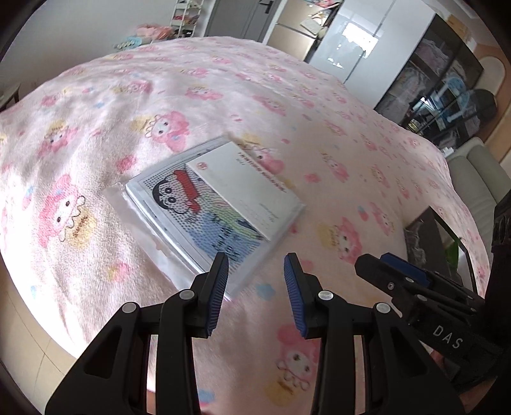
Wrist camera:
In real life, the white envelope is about six inches long.
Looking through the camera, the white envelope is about ten inches away.
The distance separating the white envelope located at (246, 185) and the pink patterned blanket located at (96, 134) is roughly nine inches.
